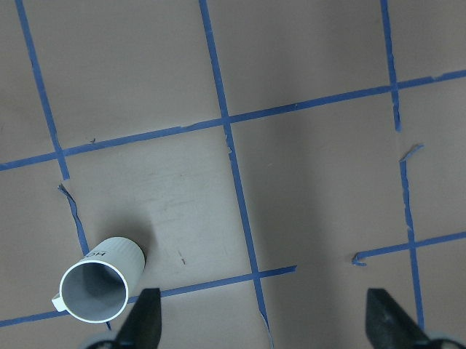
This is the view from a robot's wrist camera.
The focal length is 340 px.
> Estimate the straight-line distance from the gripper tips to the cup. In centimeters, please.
38.5 cm.
